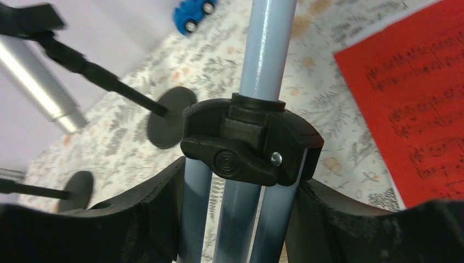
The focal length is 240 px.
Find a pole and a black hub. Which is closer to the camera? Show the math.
Pole: pixel (28, 73), depth ≈ 22.8 cm
Black hub: pixel (164, 126), depth ≈ 37.8 cm
Comparison: 22.8 < 37.8
Closer to the camera: pole
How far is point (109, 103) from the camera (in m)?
0.576
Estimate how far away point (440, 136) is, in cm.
18.5
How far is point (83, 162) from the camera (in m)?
0.537
